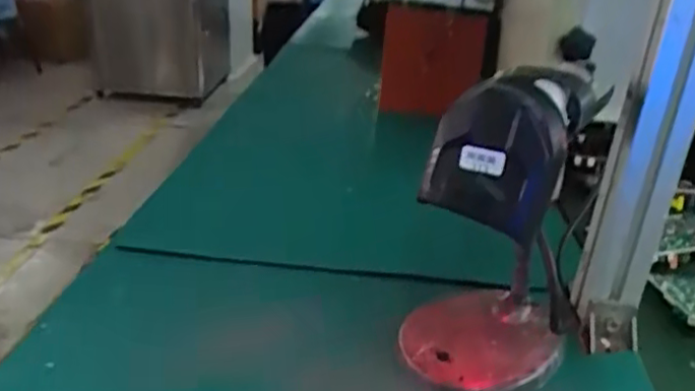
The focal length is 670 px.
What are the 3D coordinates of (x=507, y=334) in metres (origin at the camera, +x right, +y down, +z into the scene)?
(0.119, 0.103, 0.498)

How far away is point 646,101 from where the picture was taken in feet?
1.555

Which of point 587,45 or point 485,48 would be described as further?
point 485,48

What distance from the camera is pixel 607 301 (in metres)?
0.526

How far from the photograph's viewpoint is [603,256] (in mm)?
527

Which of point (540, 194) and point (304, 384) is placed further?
point (304, 384)

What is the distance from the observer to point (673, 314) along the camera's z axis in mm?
555

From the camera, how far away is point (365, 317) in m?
0.548

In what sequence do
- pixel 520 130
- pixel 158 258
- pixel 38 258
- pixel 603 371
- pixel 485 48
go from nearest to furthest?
pixel 520 130
pixel 603 371
pixel 158 258
pixel 485 48
pixel 38 258

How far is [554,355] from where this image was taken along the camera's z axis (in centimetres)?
49.5

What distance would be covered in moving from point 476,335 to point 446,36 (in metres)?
0.661

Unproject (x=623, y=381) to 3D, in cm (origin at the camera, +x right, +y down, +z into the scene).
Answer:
(19.9, 13.4, 48.5)

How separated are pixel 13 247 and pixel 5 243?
4.9 centimetres

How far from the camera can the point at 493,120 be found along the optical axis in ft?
1.249

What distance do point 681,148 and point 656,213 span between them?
5.2 cm

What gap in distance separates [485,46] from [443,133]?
747 mm

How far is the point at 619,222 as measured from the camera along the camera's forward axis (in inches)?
20.18

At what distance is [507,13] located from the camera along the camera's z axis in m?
1.029

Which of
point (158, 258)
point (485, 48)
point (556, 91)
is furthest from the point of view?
point (485, 48)

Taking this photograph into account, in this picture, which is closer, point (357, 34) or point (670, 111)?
point (670, 111)

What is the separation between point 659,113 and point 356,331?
27.7cm

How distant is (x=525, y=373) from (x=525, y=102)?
0.663ft

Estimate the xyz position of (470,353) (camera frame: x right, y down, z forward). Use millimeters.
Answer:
(89, 114, 483)
